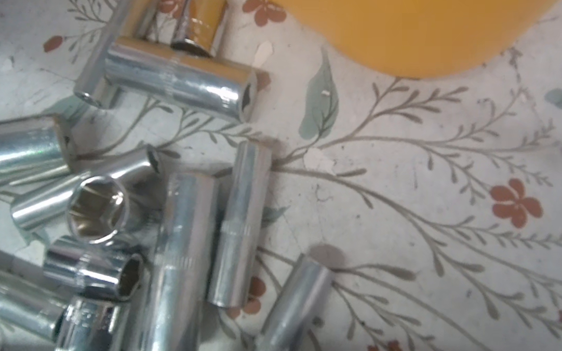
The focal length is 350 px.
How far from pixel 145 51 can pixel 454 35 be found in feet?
0.30

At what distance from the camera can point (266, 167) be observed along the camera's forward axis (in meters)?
0.11

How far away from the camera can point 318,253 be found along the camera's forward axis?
110 millimetres

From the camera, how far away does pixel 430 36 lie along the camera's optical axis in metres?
0.09

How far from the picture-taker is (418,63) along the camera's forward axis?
0.10 meters

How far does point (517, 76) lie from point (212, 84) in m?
0.10

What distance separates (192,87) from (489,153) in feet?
0.32

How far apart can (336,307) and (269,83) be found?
0.07 metres

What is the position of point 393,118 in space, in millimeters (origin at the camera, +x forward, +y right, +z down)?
(119, 38, -18)

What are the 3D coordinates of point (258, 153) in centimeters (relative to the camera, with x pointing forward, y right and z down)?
(11.2, -0.7, -0.6)

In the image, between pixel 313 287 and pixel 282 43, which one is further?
pixel 282 43

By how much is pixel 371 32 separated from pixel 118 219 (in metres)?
0.09

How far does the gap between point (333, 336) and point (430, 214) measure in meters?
0.05

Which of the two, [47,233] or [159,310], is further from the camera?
[47,233]

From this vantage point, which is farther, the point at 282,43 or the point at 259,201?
the point at 282,43

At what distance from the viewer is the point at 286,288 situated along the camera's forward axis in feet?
0.34

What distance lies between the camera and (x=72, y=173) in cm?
11.7

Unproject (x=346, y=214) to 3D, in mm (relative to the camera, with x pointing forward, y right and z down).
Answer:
(112, 21, 12)

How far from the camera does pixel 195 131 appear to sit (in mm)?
124

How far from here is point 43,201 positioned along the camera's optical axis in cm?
11.3

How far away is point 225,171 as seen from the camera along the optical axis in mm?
120
